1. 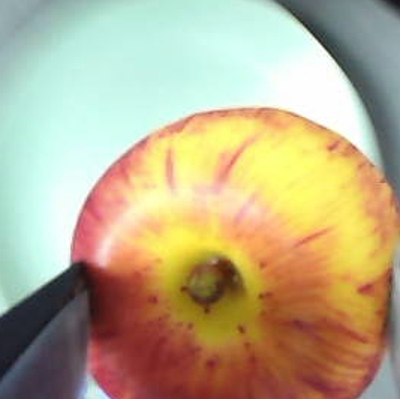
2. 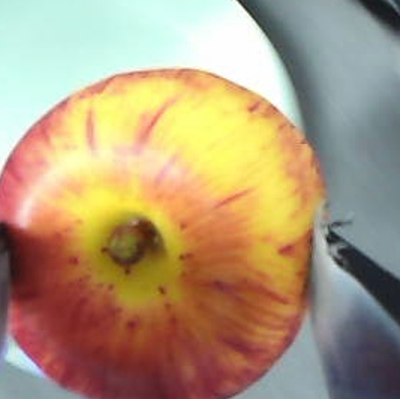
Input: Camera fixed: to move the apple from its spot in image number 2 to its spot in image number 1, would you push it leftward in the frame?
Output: no
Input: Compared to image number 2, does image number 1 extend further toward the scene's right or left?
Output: left
